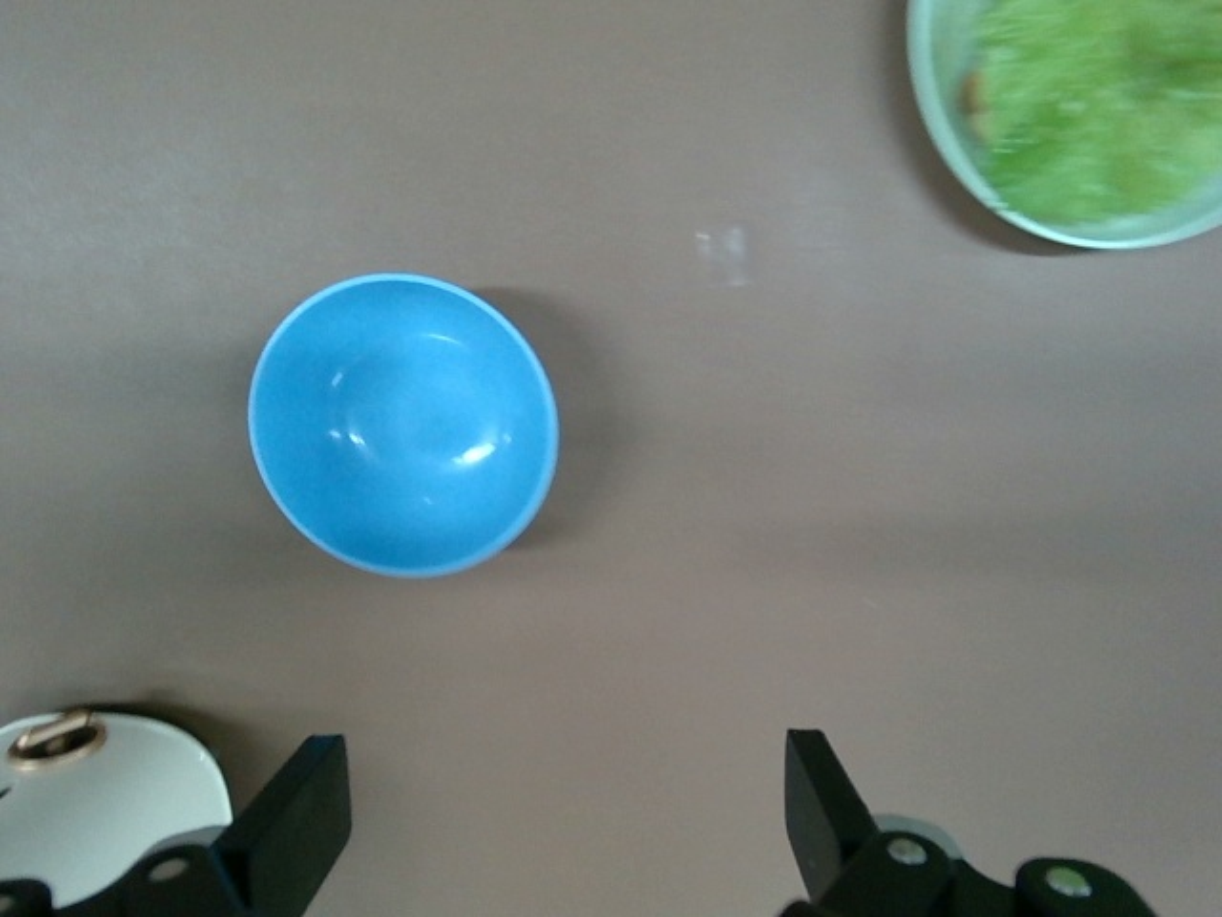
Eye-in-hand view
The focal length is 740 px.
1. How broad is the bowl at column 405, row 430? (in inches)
Maybe 5.3 in.
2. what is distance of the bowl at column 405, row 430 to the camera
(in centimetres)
Somewhere near 37.1 cm.
